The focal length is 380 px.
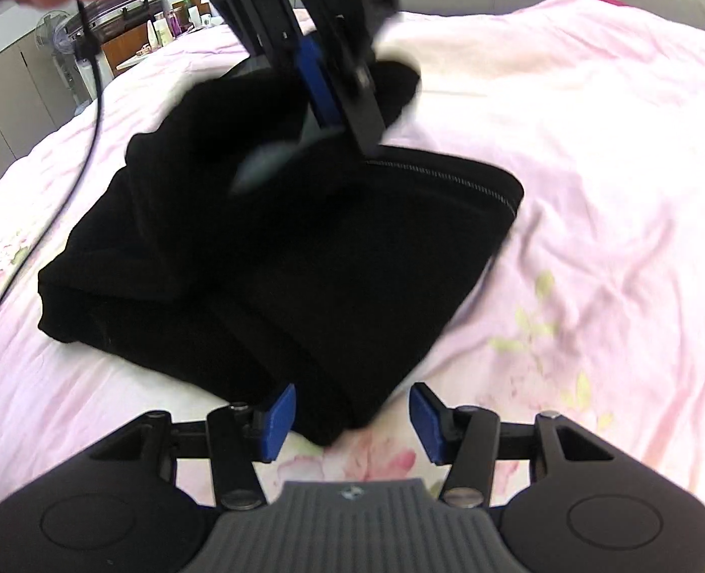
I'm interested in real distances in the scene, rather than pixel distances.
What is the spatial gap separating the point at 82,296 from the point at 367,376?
0.216m

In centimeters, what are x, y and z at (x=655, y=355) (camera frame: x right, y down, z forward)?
(17.8, 3.9, 16.6)

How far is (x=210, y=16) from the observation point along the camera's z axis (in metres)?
1.296

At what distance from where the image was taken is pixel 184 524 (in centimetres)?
4.6

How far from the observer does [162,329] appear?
21.8cm

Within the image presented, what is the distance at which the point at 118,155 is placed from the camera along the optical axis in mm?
456

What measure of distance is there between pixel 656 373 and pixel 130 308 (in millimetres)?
336

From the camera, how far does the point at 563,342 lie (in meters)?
0.184

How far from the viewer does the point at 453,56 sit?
433 mm

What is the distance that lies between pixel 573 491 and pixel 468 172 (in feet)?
0.824

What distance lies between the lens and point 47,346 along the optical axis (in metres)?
0.241

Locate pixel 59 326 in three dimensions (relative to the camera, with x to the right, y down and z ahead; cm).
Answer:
(-22.4, 2.8, 22.2)

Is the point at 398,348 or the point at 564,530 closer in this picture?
the point at 564,530

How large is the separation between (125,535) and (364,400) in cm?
14.5

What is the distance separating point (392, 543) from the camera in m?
0.044

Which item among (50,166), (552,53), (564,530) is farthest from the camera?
(50,166)

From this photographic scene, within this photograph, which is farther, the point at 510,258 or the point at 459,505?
the point at 510,258
